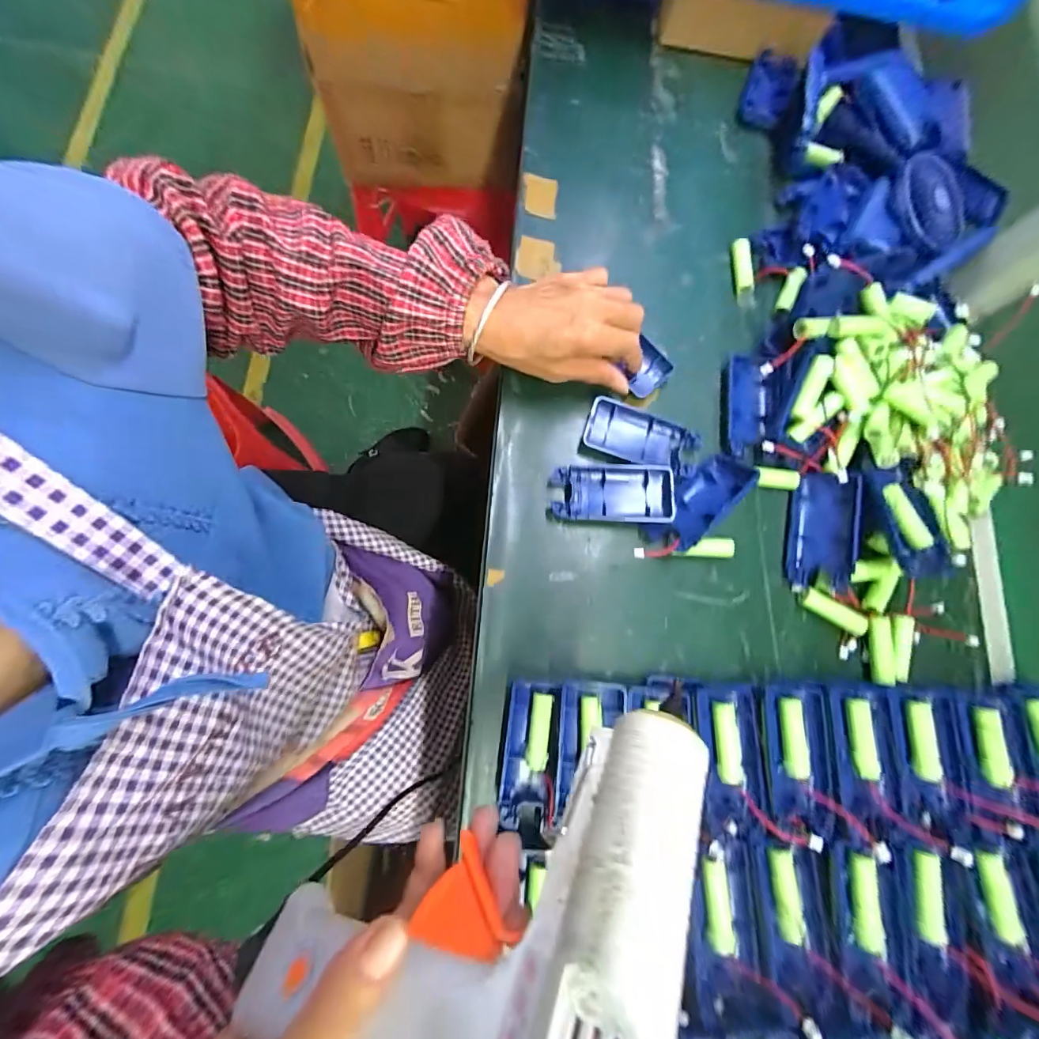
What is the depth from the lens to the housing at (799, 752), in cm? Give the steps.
Opposite edges: (794, 683), (805, 834)
Real size across the line of sight ≈ 10.7 cm
Size in pixels = √((805 - 794)² + (834 - 683)²) = 151 px
Focal length ≈ 440 px
Depth = focal length × real size / size in pixels = 440 × 10.7 / 151 = 31.2 cm
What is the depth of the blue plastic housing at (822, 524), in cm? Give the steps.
Opposite edges: (814, 472), (805, 589)
Real size across the line of sight ≈ 9.4 cm
Size in pixels = √((814 - 805)² + (589 - 472)²) = 117 px
Depth = focal length × real size / size in pixels = 440 × 9.4 / 117 = 35.4 cm
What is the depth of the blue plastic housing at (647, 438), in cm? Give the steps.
Opposite edges: (587, 417), (692, 454)
Real size across the line of sight ≈ 9.2 cm
Size in pixels = √((692 - 587)² + (454 - 417)²) = 111 px
Depth = focal length × real size / size in pixels = 440 × 9.2 / 111 = 36.5 cm
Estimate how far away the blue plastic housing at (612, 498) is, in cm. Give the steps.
Opposite edges: (549, 492), (674, 496)
Real size across the line of sight ≈ 10.0 cm
Size in pixels = √((674 - 549)² + (496 - 492)²) = 125 px
Depth = focal length × real size / size in pixels = 440 × 10.0 / 125 = 35.2 cm
